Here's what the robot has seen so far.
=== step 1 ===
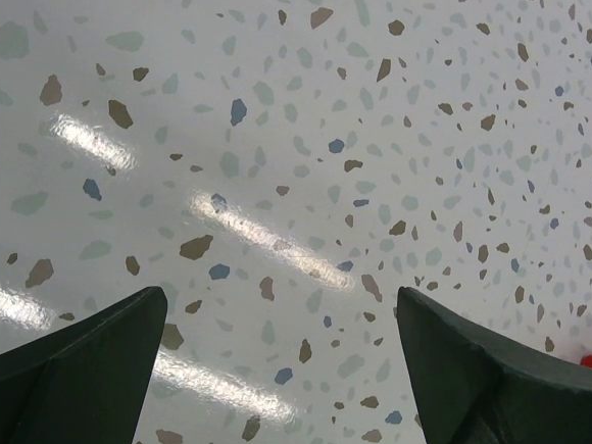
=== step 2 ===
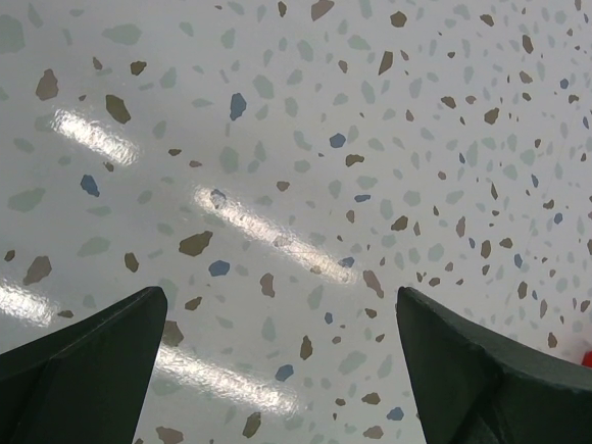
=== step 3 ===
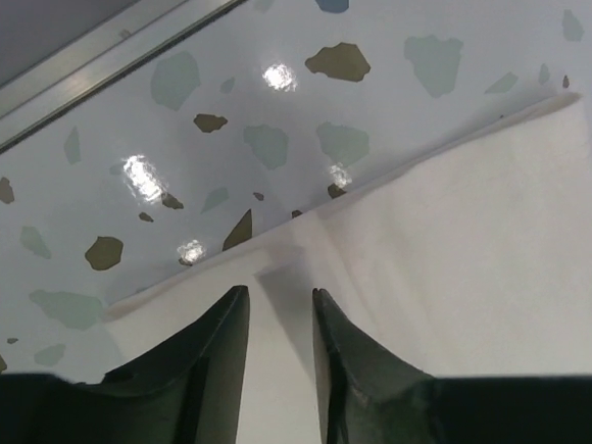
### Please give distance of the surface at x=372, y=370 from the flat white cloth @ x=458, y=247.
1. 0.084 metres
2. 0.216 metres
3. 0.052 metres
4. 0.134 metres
4

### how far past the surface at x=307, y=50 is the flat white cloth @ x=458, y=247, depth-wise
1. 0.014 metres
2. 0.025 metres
2

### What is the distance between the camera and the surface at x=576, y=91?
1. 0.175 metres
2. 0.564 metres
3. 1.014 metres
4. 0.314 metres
1

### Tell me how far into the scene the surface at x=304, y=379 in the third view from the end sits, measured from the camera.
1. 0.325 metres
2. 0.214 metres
1

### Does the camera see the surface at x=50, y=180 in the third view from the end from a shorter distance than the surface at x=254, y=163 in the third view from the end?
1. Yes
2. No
1

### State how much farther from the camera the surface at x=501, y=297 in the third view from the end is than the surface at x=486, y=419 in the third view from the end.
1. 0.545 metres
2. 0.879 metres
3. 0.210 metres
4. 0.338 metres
4

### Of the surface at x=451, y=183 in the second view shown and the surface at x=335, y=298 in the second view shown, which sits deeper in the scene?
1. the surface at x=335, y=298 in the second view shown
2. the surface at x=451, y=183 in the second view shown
2

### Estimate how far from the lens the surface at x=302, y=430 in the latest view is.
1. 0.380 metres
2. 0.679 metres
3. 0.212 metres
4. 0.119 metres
3

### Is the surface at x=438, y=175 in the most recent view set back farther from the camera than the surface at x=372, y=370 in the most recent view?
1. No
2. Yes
2

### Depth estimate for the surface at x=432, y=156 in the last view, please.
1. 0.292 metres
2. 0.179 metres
2

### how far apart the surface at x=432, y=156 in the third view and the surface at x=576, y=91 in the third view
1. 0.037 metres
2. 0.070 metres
2

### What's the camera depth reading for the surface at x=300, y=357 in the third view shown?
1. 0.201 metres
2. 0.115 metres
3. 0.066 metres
1

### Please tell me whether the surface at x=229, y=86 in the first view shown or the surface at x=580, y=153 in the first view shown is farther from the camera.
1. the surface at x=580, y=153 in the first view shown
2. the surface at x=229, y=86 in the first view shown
1

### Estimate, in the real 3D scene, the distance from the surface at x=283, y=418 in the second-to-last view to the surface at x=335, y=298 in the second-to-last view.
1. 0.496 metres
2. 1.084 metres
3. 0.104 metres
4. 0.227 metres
3

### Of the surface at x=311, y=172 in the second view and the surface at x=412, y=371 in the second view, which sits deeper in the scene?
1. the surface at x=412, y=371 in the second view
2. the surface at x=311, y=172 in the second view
2

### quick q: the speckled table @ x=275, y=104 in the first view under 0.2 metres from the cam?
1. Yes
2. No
2

